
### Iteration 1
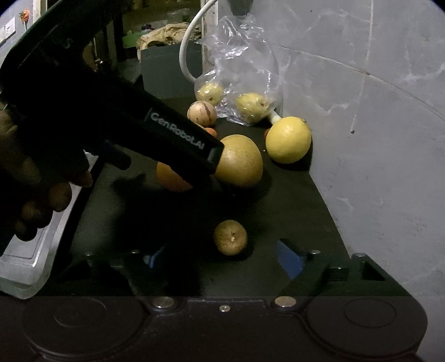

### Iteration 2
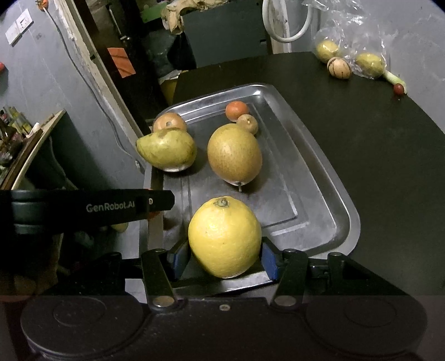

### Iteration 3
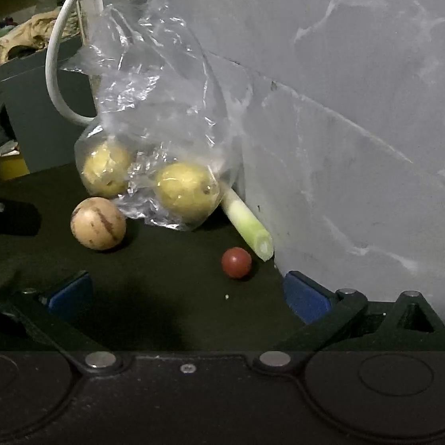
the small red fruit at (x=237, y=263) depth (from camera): 8.6 inches
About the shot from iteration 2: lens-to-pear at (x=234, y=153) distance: 7.5 inches
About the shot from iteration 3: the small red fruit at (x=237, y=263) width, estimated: 0.9 inches
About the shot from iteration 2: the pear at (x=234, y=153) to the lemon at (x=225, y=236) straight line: 3.8 inches
